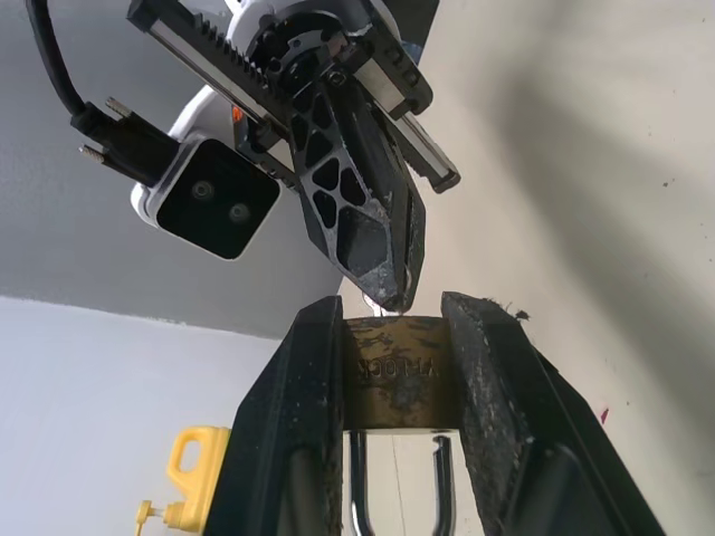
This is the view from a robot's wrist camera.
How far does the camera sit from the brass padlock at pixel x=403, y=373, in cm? 9.0 cm
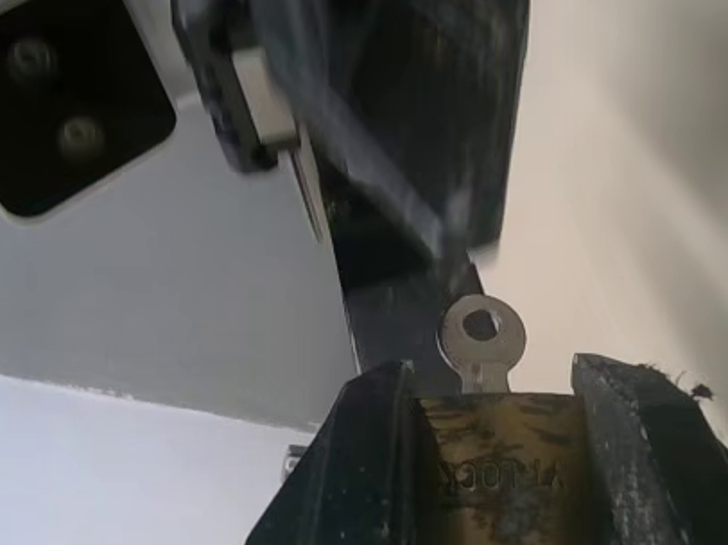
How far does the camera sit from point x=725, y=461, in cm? 6.6 cm
